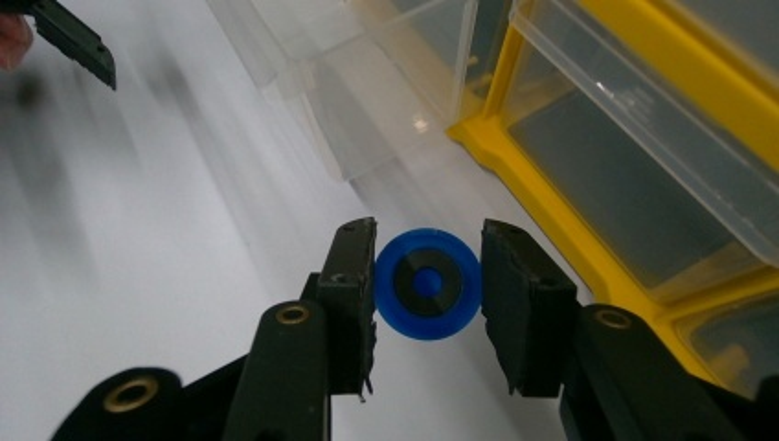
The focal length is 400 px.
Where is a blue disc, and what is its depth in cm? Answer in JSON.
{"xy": [429, 271], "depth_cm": 8.8}
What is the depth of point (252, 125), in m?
0.24
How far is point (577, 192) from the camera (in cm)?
18.0
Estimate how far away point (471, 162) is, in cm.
22.9
